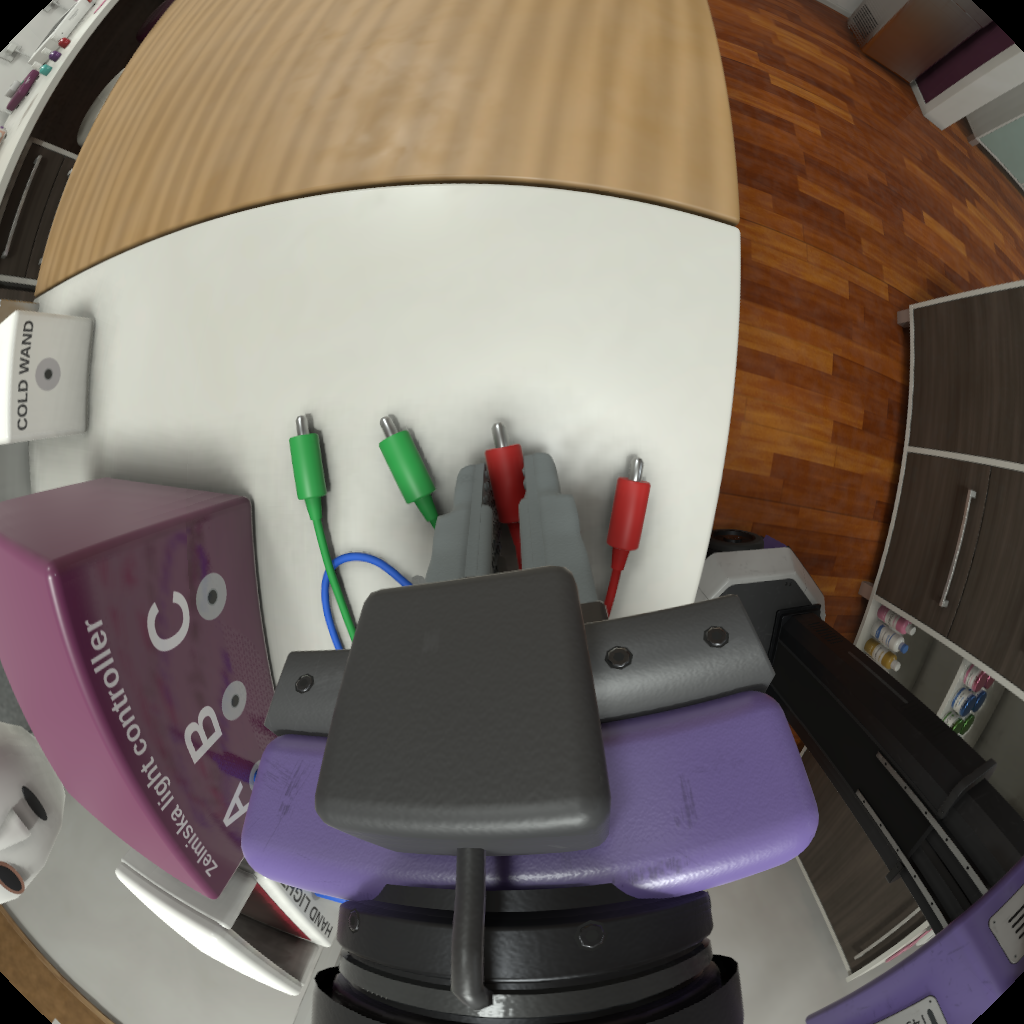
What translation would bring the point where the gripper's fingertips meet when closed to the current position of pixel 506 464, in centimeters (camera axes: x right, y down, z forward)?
(-0.2, -0.9, -1.0)

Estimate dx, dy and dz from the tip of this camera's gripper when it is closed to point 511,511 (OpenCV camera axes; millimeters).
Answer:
(0, 8, -6)

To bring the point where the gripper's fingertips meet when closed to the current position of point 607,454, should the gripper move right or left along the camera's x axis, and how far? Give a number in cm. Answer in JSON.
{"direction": "right", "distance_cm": 4.0}

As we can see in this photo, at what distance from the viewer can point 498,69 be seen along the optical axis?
12.8cm

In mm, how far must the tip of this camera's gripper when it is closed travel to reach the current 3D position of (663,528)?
70

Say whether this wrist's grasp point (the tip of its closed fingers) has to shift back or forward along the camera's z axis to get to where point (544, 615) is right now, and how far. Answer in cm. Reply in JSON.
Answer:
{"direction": "back", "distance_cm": 10.9}

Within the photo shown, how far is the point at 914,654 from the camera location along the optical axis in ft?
3.11

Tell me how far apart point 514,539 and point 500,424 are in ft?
0.14

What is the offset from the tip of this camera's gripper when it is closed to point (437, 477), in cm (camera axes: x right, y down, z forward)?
(-3.2, -0.6, 1.7)

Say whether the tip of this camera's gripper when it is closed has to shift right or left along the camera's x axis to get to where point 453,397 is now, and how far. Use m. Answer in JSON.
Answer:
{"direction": "left", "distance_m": 0.024}

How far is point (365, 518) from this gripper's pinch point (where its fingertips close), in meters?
0.07

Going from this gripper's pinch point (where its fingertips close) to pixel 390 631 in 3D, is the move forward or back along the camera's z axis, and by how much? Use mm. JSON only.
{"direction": "back", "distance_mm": 107}

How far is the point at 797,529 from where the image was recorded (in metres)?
0.98

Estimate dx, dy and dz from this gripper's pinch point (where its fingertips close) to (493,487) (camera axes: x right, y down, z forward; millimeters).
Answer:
(-7, -1, -5)

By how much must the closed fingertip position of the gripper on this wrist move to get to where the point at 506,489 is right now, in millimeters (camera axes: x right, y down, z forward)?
(-2, 0, -8)

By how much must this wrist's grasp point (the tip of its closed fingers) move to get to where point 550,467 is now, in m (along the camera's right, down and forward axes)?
(0.013, -0.006, -0.020)

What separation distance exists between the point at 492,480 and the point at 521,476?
0.036 ft

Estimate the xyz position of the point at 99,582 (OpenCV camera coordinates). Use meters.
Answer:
(-0.137, 0.023, 0.088)

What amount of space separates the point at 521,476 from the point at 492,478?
1.1 centimetres

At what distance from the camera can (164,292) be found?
6.36 inches
